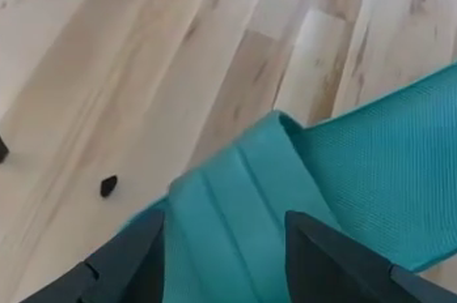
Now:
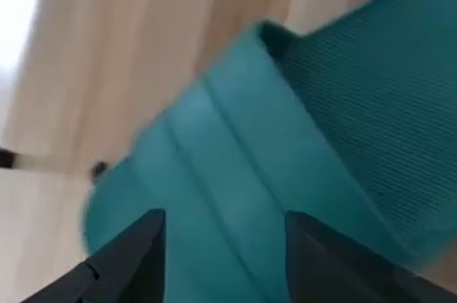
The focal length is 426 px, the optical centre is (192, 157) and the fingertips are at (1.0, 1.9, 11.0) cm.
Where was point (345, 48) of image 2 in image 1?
[339, 142]
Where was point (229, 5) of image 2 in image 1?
[232, 101]
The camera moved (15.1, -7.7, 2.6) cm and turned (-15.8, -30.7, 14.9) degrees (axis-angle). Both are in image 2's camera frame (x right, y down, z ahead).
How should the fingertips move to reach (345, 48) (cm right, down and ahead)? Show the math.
Same point in image 1: (339, 142)
Lens distortion: small
With the camera's turn undone = (339, 142) rotated by (15.8, 30.7, -14.9) degrees = (688, -122)
Shift in x = 688 - 345 = 343 px
Pixels from centre = 688 - 192 = 496 px
Depth = (focal length * move right - pixels from centre * move ahead) / shift = (426 * 15.1 - 496 * 2.6) / 343 = (6432.6 - 1289.6) / 343 = 5143 / 343 = 15.0 cm
Right of the camera = (x - centre x) * depth / focal length = (345 - 192) * 15.0 / 426 = 5.4 cm
Down from the camera = (y - centre y) * depth / focal length = (48 - 157) * 15.0 / 426 = -3.8 cm
From the fingertips = (right, down, depth) - fingertips = (5.4, -3.8, 15.0) - (1.0, 1.9, 11.0) = (4.4, -5.7, 4.0) cm
Between the fingers? no
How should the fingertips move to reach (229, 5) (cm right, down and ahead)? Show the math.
Same point in image 1: (232, 101)
Lens distortion: small
With the camera's turn undone = (232, 101) rotated by (15.8, 30.7, -14.9) degrees = (476, -105)
Shift in x = 476 - 229 = 247 px
Pixels from centre = 476 - 192 = 284 px
Depth = (focal length * move right - pixels from centre * move ahead) / shift = (426 * 15.1 - 284 * 2.6) / 247 = (6432.6 - 738.4) / 247 = 5694.2 / 247 = 23.1 cm
Right of the camera = (x - centre x) * depth / focal length = (229 - 192) * 23.1 / 426 = 2.0 cm
Down from the camera = (y - centre y) * depth / focal length = (5 - 157) * 23.1 / 426 = -8.2 cm
From the fingertips = (right, down, depth) - fingertips = (2.0, -8.2, 23.1) - (1.0, 1.9, 11.0) = (1.0, -10.1, 12.1) cm
Between the fingers? no
